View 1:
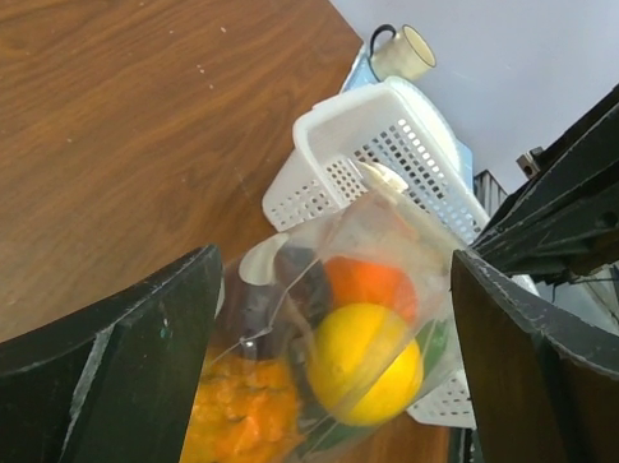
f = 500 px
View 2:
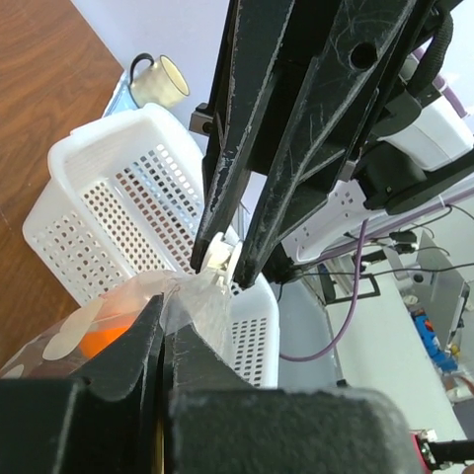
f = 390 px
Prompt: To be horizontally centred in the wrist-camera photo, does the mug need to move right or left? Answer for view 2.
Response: right

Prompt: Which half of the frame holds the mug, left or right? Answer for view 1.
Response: right

